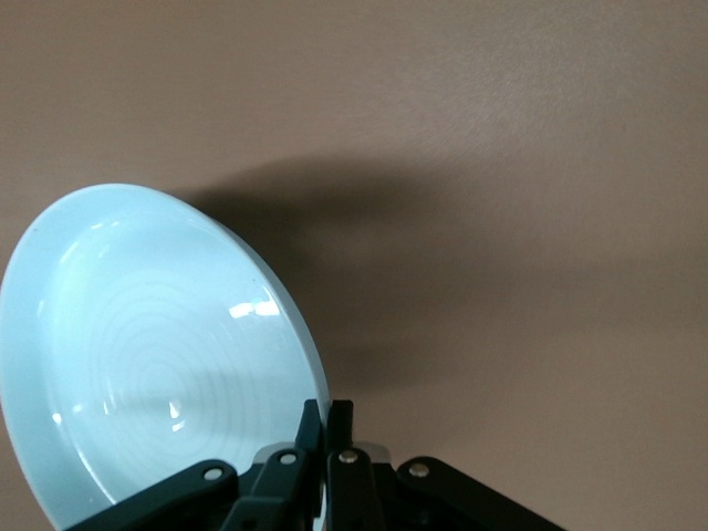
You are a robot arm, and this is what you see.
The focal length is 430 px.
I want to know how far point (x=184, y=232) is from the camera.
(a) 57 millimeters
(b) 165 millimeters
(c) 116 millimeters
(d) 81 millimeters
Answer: (b)
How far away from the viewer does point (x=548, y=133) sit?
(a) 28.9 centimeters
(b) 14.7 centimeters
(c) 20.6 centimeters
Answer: (c)
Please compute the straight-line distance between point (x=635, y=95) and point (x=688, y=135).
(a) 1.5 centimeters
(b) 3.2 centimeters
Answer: (b)
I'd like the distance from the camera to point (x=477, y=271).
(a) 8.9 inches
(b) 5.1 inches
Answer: (a)
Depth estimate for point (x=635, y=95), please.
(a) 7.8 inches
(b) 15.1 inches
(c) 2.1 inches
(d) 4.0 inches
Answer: (a)
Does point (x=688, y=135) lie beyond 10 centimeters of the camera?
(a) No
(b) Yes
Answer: (b)
